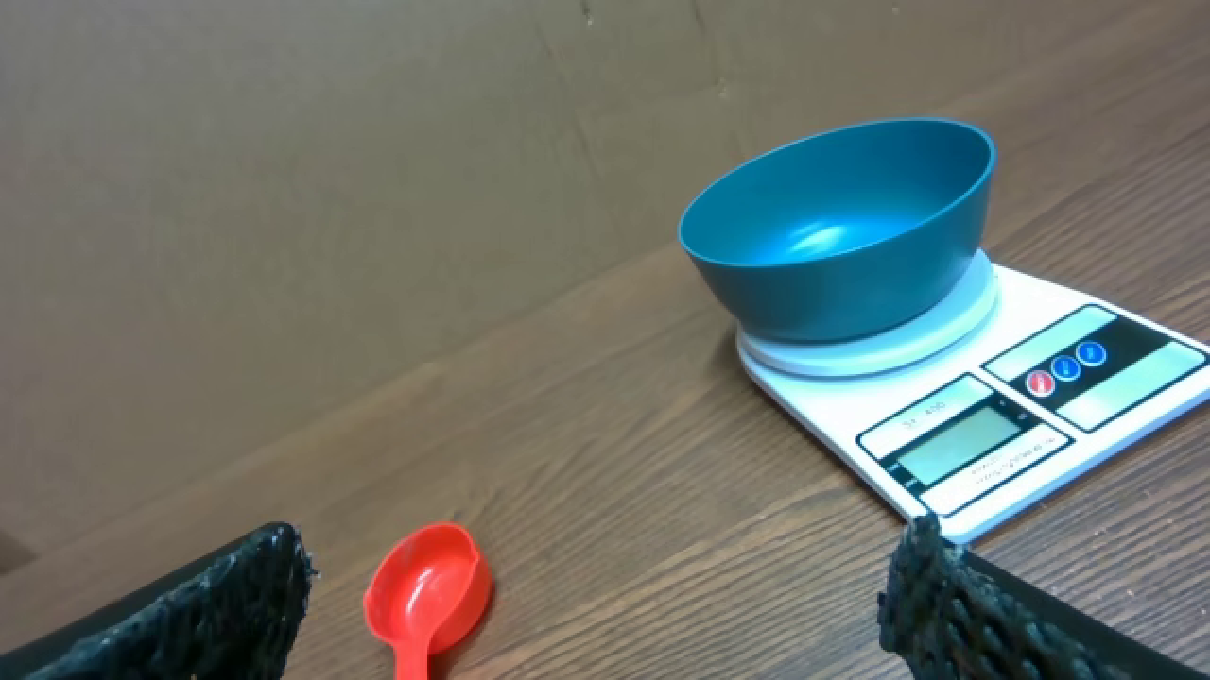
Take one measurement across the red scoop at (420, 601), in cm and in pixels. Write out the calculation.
Actual size ≈ 6.6 cm
Opposite edges: (385, 640), (476, 542)
Apparent size = √((476 − 385)² + (640 − 542)²) = 134 px
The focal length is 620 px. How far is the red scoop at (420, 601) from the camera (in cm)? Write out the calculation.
Depth = focal length × actual size ÷ apparent size = 620 × 6.6 ÷ 134 = 30.5 cm
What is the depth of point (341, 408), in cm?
60.2
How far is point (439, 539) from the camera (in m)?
0.33
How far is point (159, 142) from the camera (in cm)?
49.6
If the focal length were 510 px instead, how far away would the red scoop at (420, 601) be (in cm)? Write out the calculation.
Depth = focal length × actual size ÷ apparent size = 510 × 6.6 ÷ 134 = 25.1 cm
